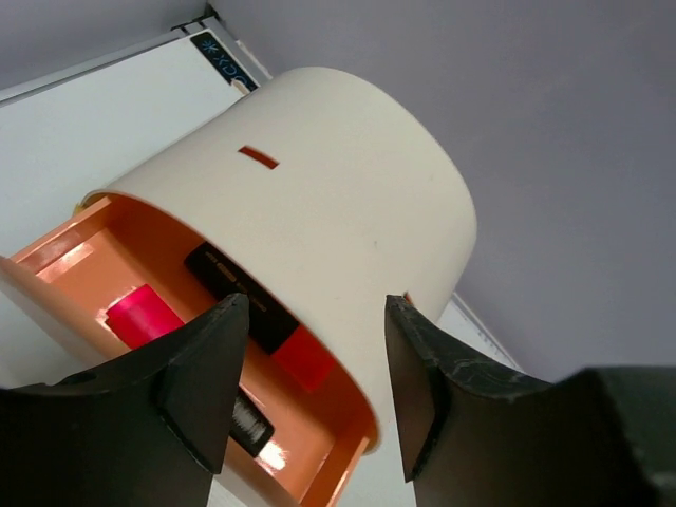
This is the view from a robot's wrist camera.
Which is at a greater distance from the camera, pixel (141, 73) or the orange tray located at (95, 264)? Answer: My answer is pixel (141, 73).
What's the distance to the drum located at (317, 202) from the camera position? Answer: Its depth is about 8.3 in.
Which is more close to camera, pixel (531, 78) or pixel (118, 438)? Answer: It's pixel (118, 438).
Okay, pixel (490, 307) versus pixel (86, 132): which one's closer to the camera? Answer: Pixel (86, 132) is nearer.
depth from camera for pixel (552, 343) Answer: Pixel (552, 343) sits about 21.9 in away.
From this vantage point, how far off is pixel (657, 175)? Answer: Looks like 14.7 in.
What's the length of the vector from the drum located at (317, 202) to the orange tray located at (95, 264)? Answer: Approximately 4.7 in.
